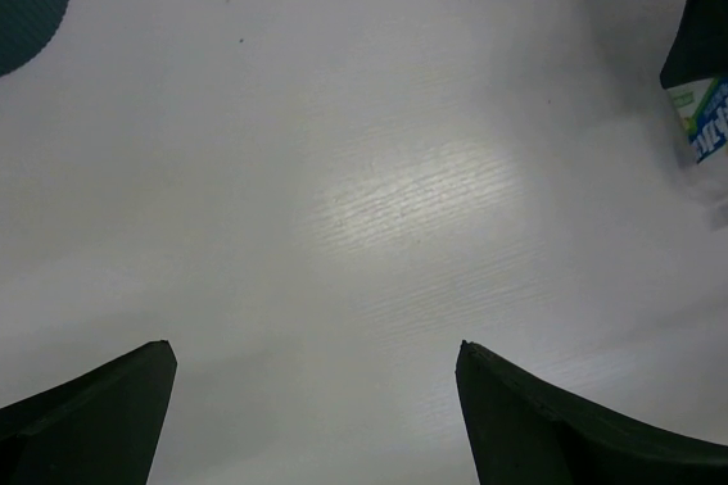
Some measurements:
Prompt: How far away is the bottle from the hand's fingertips? Measure in cm. Return JSON.
Response: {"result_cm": 37.4}

